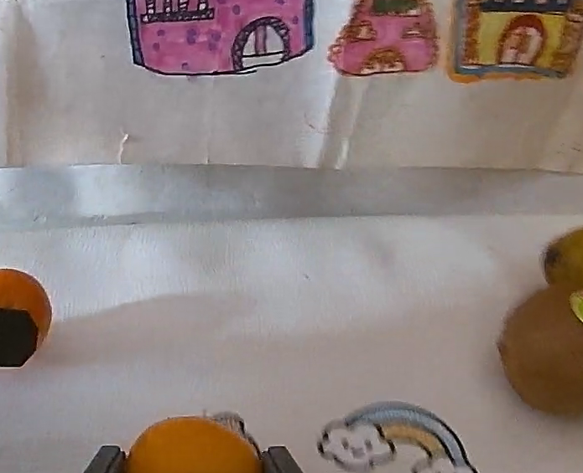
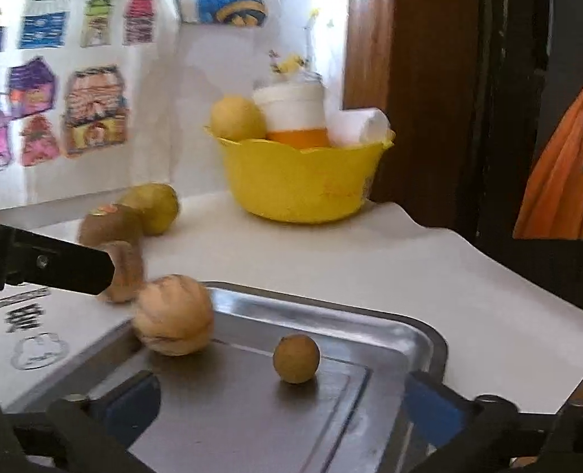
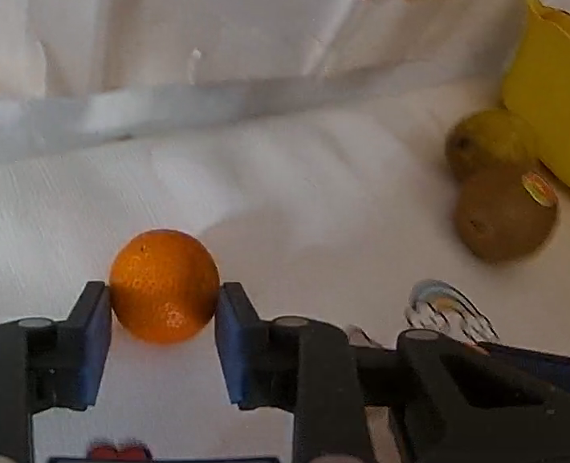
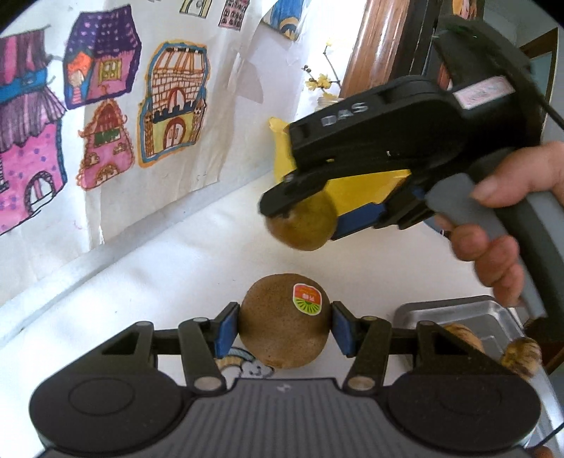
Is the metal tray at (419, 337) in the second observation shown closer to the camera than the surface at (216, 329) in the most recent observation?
No.

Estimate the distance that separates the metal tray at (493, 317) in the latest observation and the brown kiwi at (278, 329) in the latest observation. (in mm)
300mm.

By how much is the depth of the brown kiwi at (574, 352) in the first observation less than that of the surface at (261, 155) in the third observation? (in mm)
70mm.

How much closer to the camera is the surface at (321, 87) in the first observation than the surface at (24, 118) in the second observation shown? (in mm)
127mm.

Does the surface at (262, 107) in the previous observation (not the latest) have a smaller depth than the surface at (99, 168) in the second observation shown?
Yes.

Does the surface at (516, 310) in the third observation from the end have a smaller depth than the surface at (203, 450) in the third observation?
No.

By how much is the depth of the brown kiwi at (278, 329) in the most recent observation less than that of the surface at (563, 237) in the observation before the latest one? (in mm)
268mm.

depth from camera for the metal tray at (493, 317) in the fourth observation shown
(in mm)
243mm.

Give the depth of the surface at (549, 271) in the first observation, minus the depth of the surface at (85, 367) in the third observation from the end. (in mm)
44mm.

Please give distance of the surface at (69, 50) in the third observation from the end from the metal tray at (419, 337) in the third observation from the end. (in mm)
451mm.

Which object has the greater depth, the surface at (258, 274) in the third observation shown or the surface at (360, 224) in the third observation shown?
The surface at (360, 224) in the third observation shown.

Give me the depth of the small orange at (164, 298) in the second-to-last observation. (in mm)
145mm.

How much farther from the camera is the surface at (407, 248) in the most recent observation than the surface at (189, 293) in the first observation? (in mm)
96mm.

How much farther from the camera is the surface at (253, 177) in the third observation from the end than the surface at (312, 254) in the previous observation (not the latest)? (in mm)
190mm.

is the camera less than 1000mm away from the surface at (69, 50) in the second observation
Yes.

